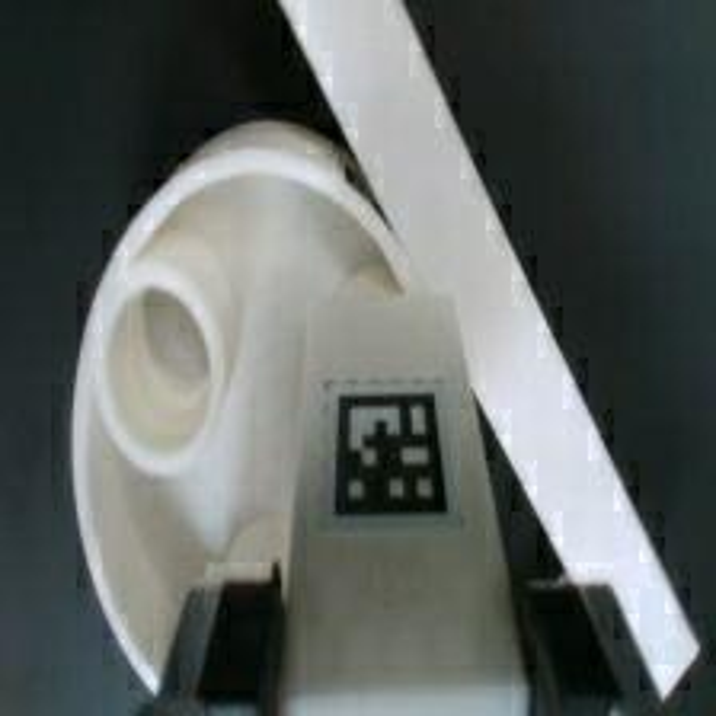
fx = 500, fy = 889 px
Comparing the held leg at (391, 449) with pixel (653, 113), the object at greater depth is pixel (653, 113).
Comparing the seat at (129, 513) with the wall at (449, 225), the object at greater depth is the seat.
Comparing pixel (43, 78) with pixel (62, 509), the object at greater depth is pixel (62, 509).
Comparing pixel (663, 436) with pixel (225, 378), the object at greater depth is pixel (663, 436).
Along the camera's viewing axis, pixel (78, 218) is 15.4 cm out.
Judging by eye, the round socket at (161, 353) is 15.6 cm from the camera.
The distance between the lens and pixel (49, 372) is 16.4 cm.
